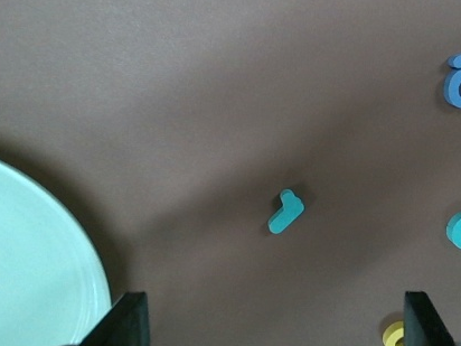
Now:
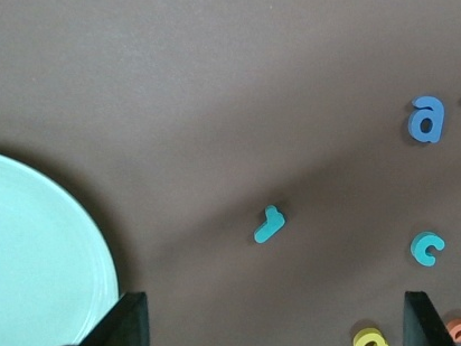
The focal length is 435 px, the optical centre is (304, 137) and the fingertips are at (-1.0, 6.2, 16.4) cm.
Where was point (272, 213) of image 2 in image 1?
[288, 199]
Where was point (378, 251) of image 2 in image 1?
[411, 236]
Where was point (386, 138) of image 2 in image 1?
[419, 105]
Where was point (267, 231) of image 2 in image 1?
[284, 219]
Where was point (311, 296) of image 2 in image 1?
[335, 290]
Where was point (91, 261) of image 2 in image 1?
[75, 261]
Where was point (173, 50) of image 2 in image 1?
[162, 5]
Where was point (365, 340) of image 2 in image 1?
[397, 336]
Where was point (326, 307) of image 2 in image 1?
[352, 301]
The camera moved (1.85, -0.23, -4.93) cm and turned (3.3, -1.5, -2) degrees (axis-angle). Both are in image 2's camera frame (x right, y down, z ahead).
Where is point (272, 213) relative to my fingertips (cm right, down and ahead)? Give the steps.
Same point in image 1: (288, 199)
Lens distortion: small
Corrected for the turn = (288, 199) rotated by (-3.3, 1.5, 2) degrees = (297, 224)
Shift in x = 297 - 272 = 25 px
Pixels from centre = 297 - 304 = -7 px
Depth = (focal length * move right - pixels from centre * move ahead) / shift = (435 * 1.85 - (-7) * (-4.93)) / 25 = (804.75 - 34.51) / 25 = 770.24 / 25 = 30.8 cm
Right of the camera = (x - centre x) * depth / focal length = (272 - 304) * 30.8 / 435 = -2.3 cm
Down from the camera = (y - centre y) * depth / focal length = (213 - 137) * 30.8 / 435 = 5.4 cm
From the fingertips = (right, down, depth) - fingertips = (-2.3, 5.4, 30.8) - (-1.0, 6.2, 16.4) = (-1.3, -0.8, 14.4) cm
Between the fingers? no
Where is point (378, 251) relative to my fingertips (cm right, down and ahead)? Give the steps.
Same point in image 1: (411, 236)
Lens distortion: small
Corrected for the turn = (411, 236) rotated by (-3.3, 1.5, 2) degrees = (421, 267)
Shift in x = 421 - 378 = 43 px
Pixels from centre = 421 - 304 = 117 px
Depth = (focal length * move right - pixels from centre * move ahead) / shift = (435 * 1.85 - 117 * (-4.93)) / 43 = (804.75 - (-576.81)) / 43 = 1381.56 / 43 = 32.1 cm
Right of the camera = (x - centre x) * depth / focal length = (378 - 304) * 32.1 / 435 = 5.5 cm
Down from the camera = (y - centre y) * depth / focal length = (251 - 137) * 32.1 / 435 = 8.4 cm
From the fingertips = (right, down, depth) - fingertips = (5.5, 8.4, 32.1) - (-1.0, 6.2, 16.4) = (6.5, 2.2, 15.7) cm
Between the fingers? no
